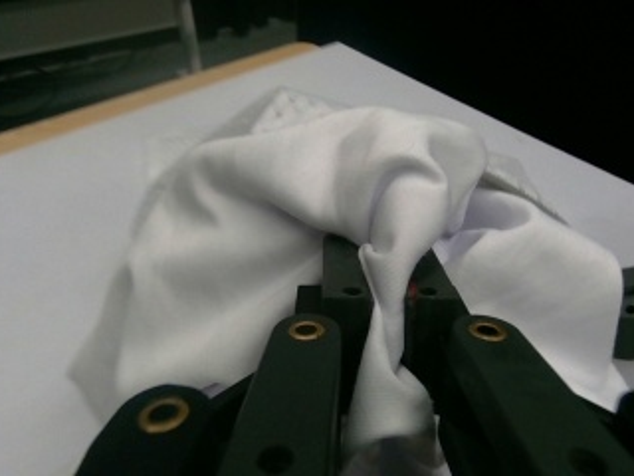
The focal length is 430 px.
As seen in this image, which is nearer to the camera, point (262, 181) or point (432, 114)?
point (262, 181)

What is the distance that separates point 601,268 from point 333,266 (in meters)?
0.065

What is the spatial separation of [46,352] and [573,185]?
38.3 cm

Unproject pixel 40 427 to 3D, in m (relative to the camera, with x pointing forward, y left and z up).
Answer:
(0.201, 0.128, -0.088)

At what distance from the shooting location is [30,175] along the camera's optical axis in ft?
1.059

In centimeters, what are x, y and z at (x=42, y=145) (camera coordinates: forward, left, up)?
(34.8, 21.9, 7.4)

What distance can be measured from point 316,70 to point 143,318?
38.7 centimetres

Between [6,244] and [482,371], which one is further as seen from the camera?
[6,244]

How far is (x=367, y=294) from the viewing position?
0.082 meters

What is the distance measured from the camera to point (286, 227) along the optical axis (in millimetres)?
130

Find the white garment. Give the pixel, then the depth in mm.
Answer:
(306, 217), 116 mm

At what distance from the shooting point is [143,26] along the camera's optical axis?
1530 millimetres

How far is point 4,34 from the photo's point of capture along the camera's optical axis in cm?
132.6

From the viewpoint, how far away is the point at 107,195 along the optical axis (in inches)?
12.19

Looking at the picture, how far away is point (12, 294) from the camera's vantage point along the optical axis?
0.250m

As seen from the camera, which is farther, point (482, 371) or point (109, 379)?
point (109, 379)

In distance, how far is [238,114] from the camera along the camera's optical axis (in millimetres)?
389

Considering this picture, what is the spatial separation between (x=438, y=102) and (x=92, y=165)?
31.7cm
